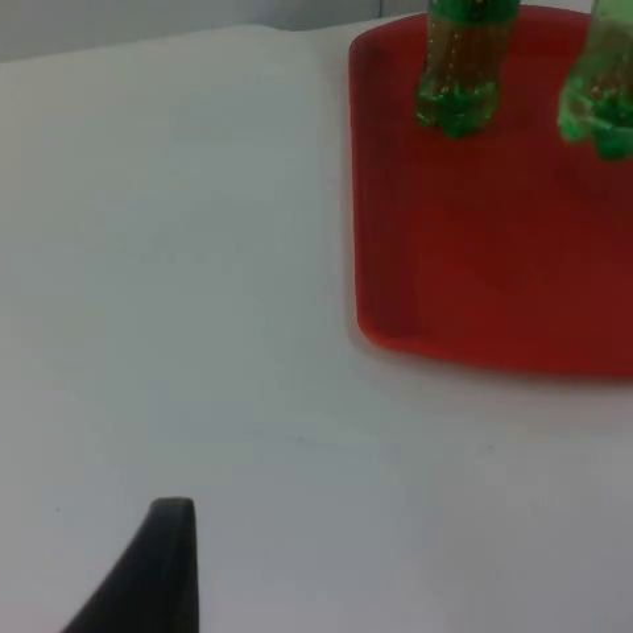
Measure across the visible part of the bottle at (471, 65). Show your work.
Real size ≈ 5.1 cm
Edges: (425, 58), (497, 70)
Apparent size = √((497 − 425)² + (70 − 58)²) = 73 px
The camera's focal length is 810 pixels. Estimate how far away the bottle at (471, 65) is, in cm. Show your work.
Distance = focal length × real size / apparent size = 810 × 5.1 / 73 = 56.6 cm
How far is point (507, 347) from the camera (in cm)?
47.4
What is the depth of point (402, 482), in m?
0.439
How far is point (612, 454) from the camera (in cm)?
44.4
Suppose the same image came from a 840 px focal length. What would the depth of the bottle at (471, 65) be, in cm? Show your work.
Distance = focal length × real size / apparent size = 840 × 5.1 / 73 = 58.7 cm
